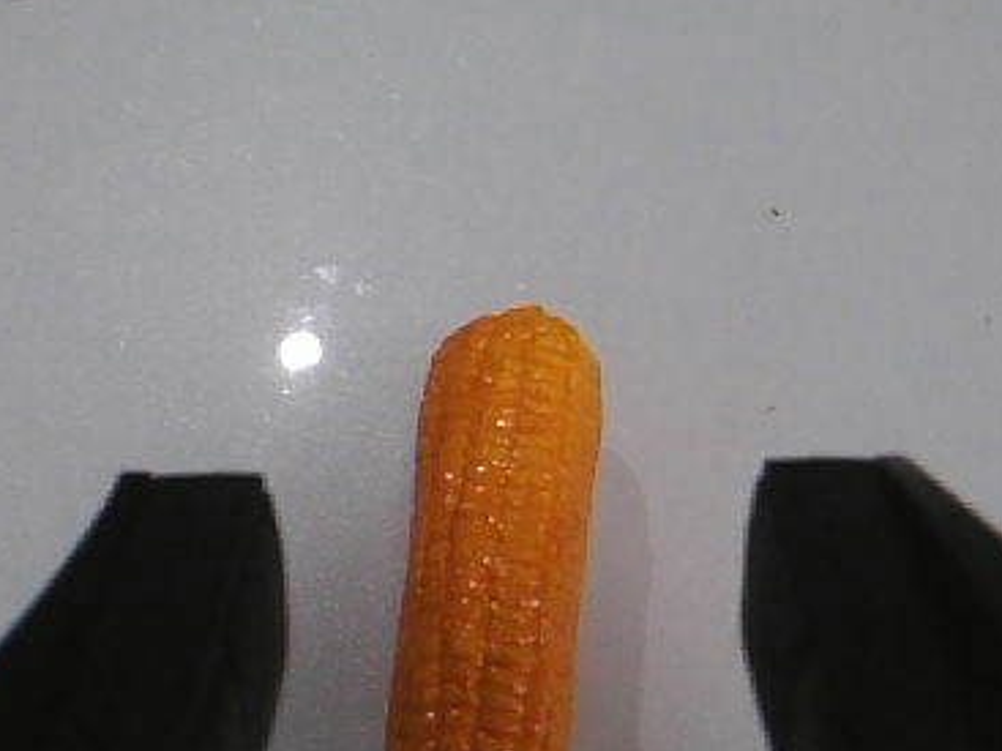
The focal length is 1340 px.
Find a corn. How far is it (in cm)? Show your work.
Pixel: (498, 588)
Endpoints: (406, 589), (585, 608)
Size in the image = √((585 − 406)² + (608 − 589)²) = 180 px
Physical size ≈ 4.0 cm
Depth = focal length × physical size ÷ size in the image = 1340 × 4.0 ÷ 180 = 29.8 cm
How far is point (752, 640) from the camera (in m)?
0.111
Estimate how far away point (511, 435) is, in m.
0.309
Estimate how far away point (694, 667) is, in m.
0.320
